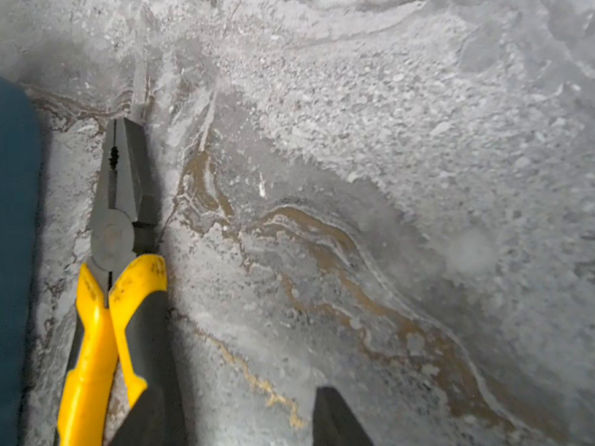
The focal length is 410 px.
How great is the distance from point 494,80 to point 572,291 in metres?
0.057

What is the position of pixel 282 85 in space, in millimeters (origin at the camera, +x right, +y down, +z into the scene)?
(-6, -47, 147)

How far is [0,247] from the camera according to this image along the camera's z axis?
0.507 ft

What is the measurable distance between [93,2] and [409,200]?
170 millimetres

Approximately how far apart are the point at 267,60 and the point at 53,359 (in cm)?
14.4

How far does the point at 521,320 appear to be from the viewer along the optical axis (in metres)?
0.120

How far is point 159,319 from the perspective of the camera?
0.140 m

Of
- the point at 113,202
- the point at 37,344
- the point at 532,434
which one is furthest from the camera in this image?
the point at 37,344

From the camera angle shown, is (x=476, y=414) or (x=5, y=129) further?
(x=5, y=129)

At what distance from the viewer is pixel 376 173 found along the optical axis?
13.4 centimetres

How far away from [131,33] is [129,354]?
0.127 metres

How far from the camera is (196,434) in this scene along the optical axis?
5.66 inches

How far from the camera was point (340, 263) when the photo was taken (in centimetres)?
13.5

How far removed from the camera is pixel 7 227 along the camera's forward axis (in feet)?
0.518

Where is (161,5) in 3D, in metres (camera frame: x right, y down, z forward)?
(-0.060, -0.090, 0.168)

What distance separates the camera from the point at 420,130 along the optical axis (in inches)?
5.19

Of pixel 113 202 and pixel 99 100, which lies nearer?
pixel 113 202

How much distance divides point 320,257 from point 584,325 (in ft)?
0.224

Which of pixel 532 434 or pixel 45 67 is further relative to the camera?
pixel 45 67

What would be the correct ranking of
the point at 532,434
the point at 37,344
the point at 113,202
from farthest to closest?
the point at 37,344 > the point at 113,202 > the point at 532,434

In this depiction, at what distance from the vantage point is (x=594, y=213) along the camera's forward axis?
0.118 meters

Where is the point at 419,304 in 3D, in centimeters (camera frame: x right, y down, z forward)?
(3.4, 2.1, 12.8)

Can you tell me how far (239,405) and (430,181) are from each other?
0.090 meters
